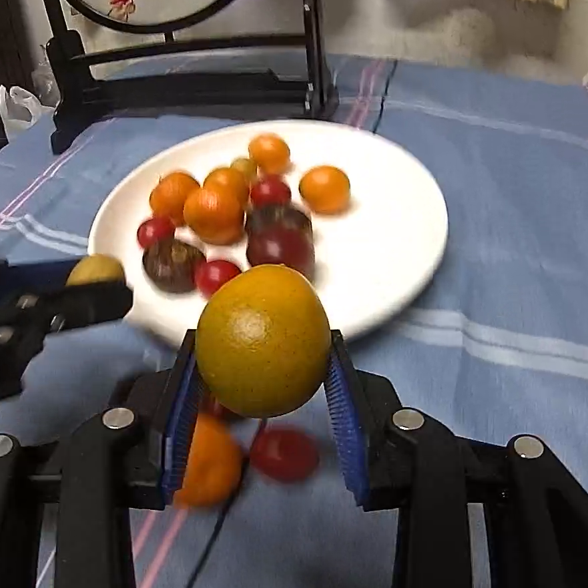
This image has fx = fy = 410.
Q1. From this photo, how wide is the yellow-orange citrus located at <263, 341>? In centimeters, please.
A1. 3.6cm

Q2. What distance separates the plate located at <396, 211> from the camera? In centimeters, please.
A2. 29.6cm

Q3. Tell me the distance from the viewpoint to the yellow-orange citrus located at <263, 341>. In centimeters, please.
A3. 9.5cm

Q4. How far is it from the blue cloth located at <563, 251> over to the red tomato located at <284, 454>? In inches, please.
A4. 10.0in

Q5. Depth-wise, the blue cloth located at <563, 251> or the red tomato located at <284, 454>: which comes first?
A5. The red tomato

